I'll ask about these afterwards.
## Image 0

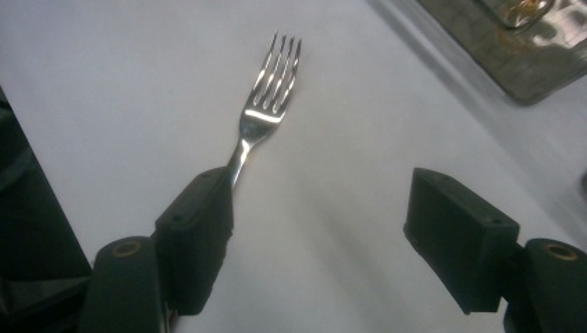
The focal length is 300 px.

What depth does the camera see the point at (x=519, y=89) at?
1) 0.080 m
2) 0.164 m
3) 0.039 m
2) 0.164 m
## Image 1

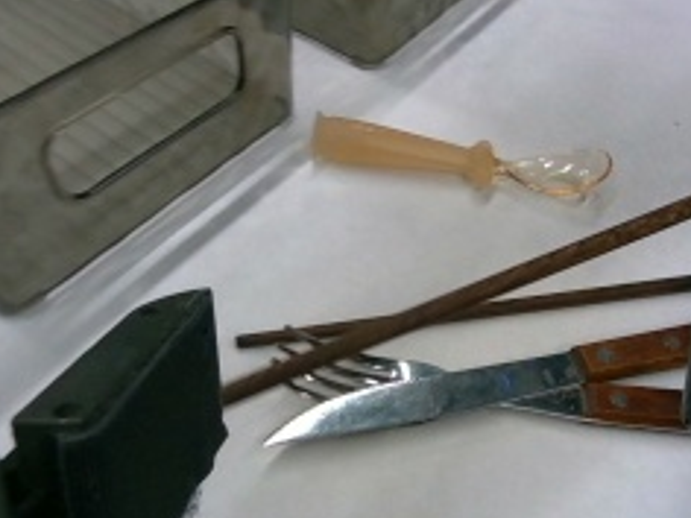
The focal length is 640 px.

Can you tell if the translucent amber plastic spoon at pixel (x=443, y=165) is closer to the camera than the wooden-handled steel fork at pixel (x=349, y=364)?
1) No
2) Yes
1) No
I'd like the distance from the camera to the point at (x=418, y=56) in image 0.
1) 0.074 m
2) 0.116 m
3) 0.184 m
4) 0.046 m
3) 0.184 m
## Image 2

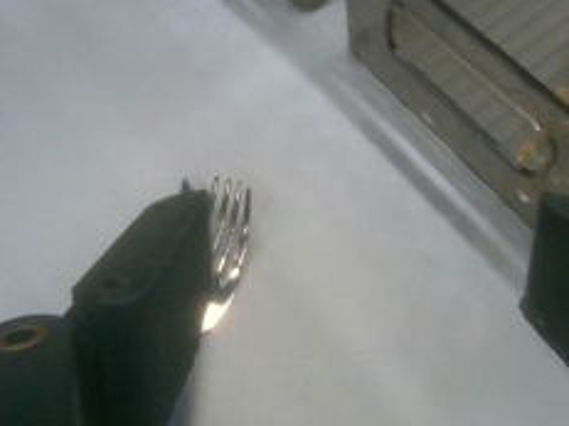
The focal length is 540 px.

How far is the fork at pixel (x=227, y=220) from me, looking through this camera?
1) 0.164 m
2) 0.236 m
2) 0.236 m
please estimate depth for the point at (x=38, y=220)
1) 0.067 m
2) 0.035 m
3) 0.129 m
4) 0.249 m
4) 0.249 m
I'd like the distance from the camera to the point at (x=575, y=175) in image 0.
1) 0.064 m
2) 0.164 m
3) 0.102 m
2) 0.164 m
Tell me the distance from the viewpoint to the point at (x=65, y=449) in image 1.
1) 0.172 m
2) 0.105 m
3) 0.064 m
3) 0.064 m
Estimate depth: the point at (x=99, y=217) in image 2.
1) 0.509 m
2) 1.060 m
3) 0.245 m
3) 0.245 m
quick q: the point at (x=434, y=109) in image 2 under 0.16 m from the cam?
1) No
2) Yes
1) No
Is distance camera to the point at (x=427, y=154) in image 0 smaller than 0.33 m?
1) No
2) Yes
2) Yes
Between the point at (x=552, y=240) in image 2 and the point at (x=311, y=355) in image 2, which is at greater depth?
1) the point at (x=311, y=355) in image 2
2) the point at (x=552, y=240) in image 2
1) the point at (x=311, y=355) in image 2
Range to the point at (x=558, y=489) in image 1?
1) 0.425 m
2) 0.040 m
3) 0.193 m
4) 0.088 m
3) 0.193 m
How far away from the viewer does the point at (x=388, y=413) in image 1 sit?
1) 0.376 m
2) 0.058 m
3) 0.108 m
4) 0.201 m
4) 0.201 m
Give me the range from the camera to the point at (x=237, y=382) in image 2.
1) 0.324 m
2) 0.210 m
2) 0.210 m
